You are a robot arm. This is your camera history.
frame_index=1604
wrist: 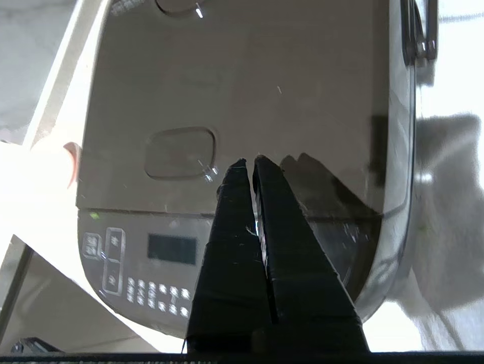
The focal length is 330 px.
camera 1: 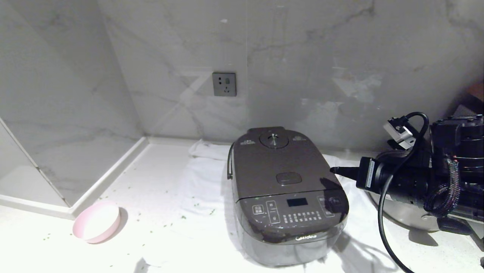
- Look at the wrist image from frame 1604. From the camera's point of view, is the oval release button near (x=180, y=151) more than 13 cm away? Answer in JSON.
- {"answer": true}
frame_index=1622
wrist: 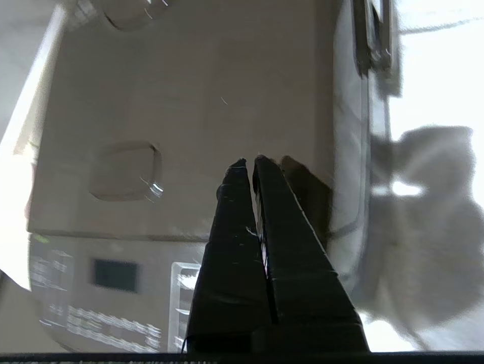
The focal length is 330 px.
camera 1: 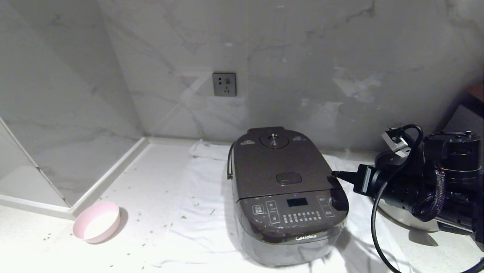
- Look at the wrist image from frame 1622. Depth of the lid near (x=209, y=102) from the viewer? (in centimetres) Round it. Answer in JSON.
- {"answer_cm": 17}
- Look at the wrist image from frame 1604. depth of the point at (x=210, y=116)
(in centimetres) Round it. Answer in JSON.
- {"answer_cm": 20}
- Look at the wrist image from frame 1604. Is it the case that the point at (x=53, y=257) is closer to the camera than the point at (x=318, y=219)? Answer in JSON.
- {"answer": false}
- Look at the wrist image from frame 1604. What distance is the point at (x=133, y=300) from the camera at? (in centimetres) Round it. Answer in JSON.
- {"answer_cm": 22}
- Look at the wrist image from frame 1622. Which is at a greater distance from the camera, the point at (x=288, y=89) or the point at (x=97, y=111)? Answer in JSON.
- {"answer": "point at (x=97, y=111)"}
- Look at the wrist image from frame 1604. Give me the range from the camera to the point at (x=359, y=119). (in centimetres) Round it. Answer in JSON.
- {"answer_cm": 16}
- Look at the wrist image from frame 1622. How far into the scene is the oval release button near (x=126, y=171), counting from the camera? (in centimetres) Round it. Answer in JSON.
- {"answer_cm": 19}
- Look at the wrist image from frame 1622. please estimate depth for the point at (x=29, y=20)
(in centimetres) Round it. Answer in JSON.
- {"answer_cm": 66}
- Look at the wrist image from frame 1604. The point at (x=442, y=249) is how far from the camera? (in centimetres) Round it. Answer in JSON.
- {"answer_cm": 27}
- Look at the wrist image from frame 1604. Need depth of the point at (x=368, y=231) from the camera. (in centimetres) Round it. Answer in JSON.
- {"answer_cm": 15}
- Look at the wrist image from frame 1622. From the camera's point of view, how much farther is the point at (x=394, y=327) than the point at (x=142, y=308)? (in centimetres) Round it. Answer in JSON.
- {"answer_cm": 9}
